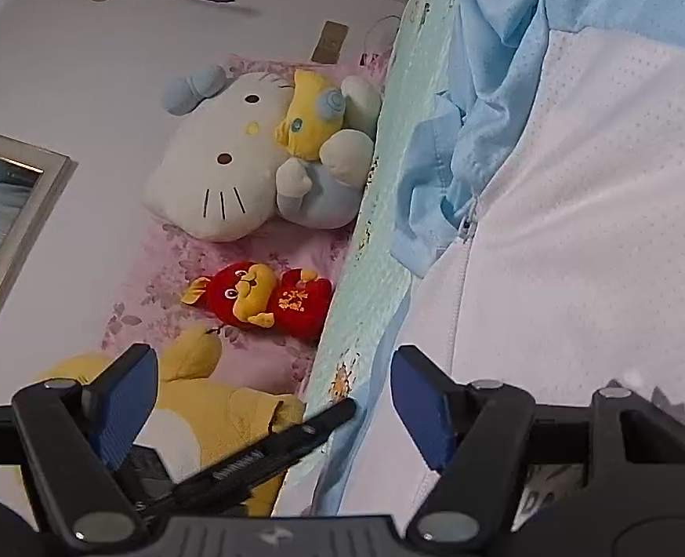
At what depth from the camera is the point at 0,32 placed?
6.082ft

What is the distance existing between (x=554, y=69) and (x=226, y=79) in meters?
1.390

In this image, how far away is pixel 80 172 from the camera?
166.8 centimetres

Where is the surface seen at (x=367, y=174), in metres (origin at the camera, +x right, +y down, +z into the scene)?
(0.054, -0.215, 1.205)

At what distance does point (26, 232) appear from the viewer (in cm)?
155.0

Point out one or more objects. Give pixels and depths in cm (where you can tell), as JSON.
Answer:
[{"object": "red plush", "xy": [258, 297], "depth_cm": 124.6}, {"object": "dark printed logo", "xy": [661, 397]}, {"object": "yellow plush", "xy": [198, 412], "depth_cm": 99.7}]

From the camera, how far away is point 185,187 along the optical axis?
132.2 centimetres

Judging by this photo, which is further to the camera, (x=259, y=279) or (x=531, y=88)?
(x=259, y=279)

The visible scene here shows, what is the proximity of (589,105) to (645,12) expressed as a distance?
0.095ft

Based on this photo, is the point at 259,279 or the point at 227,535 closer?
the point at 227,535

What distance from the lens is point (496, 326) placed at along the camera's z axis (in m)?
0.160

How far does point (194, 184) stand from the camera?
51.64 inches

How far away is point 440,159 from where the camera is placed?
0.273m

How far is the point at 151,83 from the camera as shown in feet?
6.044

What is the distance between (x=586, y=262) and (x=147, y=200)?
4.547 ft

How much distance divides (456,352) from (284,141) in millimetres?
1137

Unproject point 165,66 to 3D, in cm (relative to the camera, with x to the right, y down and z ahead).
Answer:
(-61.3, -73.9, 188.5)
